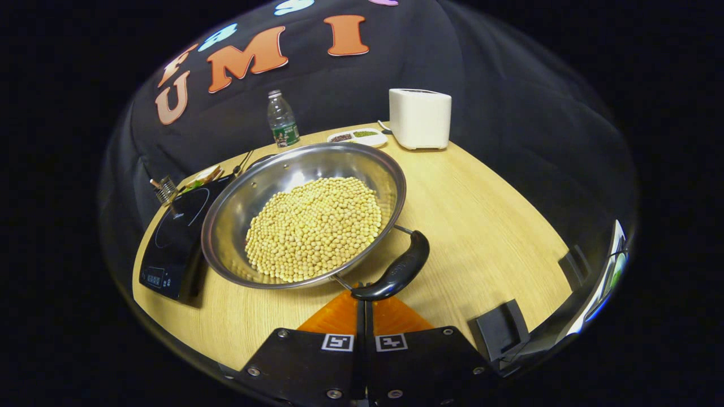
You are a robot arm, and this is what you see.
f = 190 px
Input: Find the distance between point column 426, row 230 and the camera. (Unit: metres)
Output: around 0.212 m
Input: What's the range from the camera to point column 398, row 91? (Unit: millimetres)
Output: around 310 mm
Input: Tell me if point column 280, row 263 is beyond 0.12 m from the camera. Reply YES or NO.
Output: YES
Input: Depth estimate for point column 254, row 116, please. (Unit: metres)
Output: around 0.541 m
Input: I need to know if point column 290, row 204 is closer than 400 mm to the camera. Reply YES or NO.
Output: YES
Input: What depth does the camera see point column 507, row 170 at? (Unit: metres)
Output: around 0.563 m
